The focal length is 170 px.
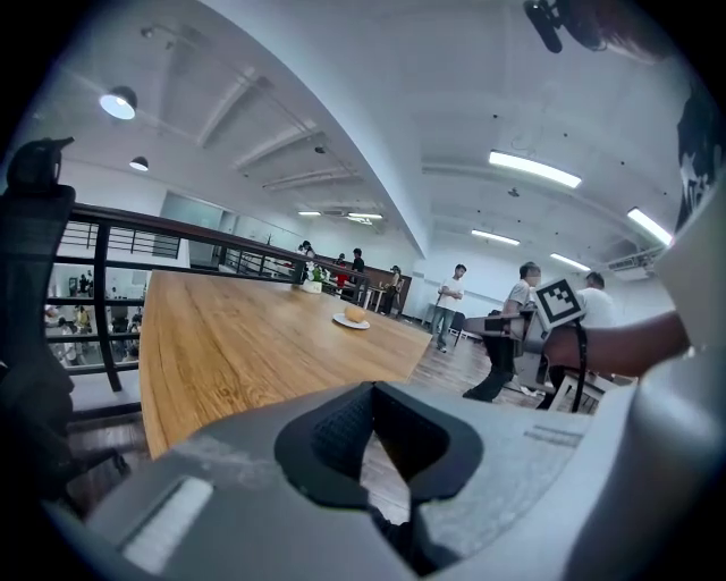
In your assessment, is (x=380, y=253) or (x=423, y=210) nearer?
(x=423, y=210)

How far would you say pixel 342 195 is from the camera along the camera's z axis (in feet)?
16.984

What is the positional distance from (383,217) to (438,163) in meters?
2.619

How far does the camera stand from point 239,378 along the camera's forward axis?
0.212 m

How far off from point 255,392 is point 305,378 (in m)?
0.091

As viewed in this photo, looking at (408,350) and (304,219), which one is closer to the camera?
(408,350)

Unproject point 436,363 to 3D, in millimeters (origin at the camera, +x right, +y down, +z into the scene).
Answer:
(1083, 1101, 2418)

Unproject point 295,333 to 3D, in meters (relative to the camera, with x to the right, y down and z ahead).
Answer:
(-0.190, 0.111, 0.439)

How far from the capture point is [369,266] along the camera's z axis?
5796 millimetres

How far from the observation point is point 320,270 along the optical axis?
3.550 feet

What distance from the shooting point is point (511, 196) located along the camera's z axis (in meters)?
2.618

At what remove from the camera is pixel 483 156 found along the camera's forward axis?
2.063 meters

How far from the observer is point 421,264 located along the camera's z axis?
5.223 meters

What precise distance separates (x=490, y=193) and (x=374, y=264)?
12.724 ft

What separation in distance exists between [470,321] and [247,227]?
714.5 cm

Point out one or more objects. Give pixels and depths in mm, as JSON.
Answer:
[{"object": "bun", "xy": [354, 316], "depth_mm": 677}]

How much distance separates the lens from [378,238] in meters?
5.699
